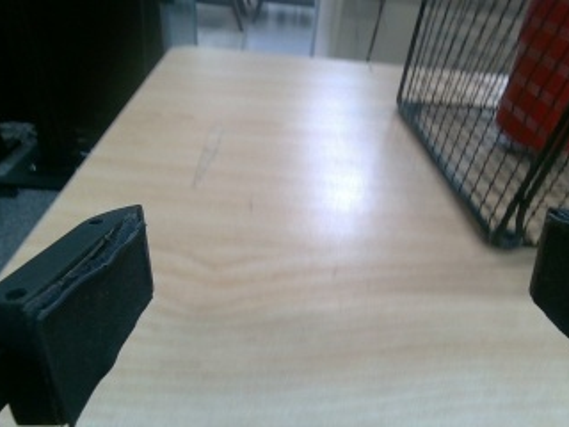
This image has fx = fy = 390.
Which is nearest the camera out of point (x=20, y=196) and the basket at pixel (x=477, y=150)?
1. the basket at pixel (x=477, y=150) 2. point (x=20, y=196)
1
I'd like the distance from the camera to point (x=192, y=182).
1. 0.501 m 2. 0.236 m
2
Determine whether point (x=335, y=358) or point (x=420, y=178) is closer to the camera.
1. point (x=335, y=358) 2. point (x=420, y=178)
1
Work out how far point (x=196, y=233) is from the camera's viewpoint.
1. 0.200 m 2. 0.943 m 3. 0.435 m 4. 0.092 m
1
Point (x=232, y=159) is how far from the camera?
1. 0.137 m 2. 0.261 m
2
please estimate depth for point (x=205, y=394)
1. 0.137 m 2. 0.253 m
1
Estimate the real-world distance between point (x=335, y=358) and point (x=232, y=159).
1. 0.089 m 2. 0.155 m
2
